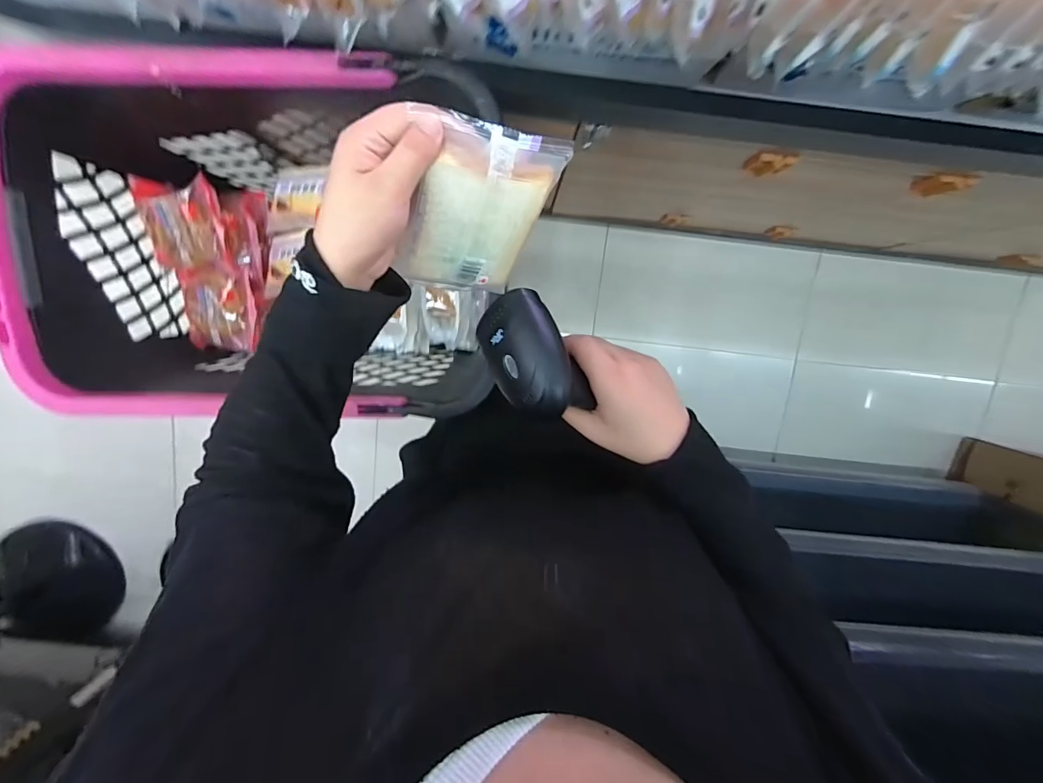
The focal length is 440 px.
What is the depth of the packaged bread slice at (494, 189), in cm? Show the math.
Edges: (507, 127), (457, 287)
Real size ≈ 11.8 cm
Size in pixels = √((507 − 457)² + (287 − 127)²) = 168 px
Depth = focal length × real size ÷ size in pixels = 440 × 11.8 ÷ 168 = 30.9 cm
